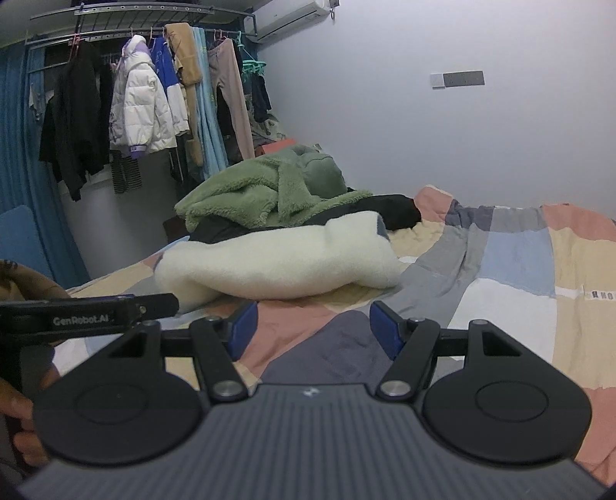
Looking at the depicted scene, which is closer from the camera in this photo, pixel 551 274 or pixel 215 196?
pixel 551 274

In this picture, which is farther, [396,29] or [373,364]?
[396,29]

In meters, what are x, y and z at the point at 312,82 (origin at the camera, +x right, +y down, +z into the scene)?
(-0.011, -1.171, 1.955)

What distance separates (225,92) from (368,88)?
0.943 meters

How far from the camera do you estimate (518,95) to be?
1.158m

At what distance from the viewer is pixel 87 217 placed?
5.676 feet

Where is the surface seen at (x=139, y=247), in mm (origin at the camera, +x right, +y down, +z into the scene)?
(-1444, 82, 2078)

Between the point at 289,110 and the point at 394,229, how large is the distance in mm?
1812

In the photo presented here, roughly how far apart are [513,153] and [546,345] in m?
1.472

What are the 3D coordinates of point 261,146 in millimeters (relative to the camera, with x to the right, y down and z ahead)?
(-371, -647, 1960)

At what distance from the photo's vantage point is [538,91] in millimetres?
1068

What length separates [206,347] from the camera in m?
0.074

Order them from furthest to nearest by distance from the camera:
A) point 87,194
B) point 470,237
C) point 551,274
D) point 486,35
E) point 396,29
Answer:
point 87,194
point 396,29
point 486,35
point 470,237
point 551,274

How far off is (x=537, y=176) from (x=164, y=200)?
2688mm

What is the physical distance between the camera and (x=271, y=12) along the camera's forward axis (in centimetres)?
174.5

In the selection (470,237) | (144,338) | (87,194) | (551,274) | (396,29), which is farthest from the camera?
(87,194)

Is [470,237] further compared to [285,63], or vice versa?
[285,63]

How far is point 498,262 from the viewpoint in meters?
0.451

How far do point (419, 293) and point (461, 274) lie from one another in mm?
98

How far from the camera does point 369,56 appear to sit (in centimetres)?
161.8

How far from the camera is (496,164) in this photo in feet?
4.575

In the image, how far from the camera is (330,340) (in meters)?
0.358

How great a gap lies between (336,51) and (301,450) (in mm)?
2182
